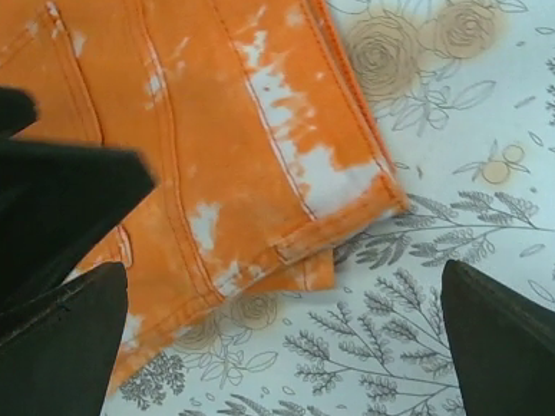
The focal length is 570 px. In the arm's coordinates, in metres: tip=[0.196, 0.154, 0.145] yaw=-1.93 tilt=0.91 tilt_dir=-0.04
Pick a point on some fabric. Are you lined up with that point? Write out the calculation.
Fabric: at (165, 33)
Going straight down, the gripper lands at: (391, 237)
Error right in the image ≈ -0.104 m
Error up in the image ≈ 0.099 m
Image right, in the arm's axes = (cos(yaw), sin(yaw)) = (cos(-1.93), sin(-1.93)) = (-0.352, -0.936)
Image up, in the arm's axes = (-sin(yaw), cos(yaw)) = (0.936, -0.352)
Move = error right × image right + error up × image up = -0.104 × (-0.352, -0.936) + 0.099 × (0.936, -0.352) = (0.129, 0.062) m
New position = tip + move = (0.196, 0.154) + (0.129, 0.062) = (0.325, 0.216) m
Distance to move = √(0.129² + 0.062²) = 0.143 m
Lined up (within 0.02 m)? 0.143 ≥ 0.02, so no
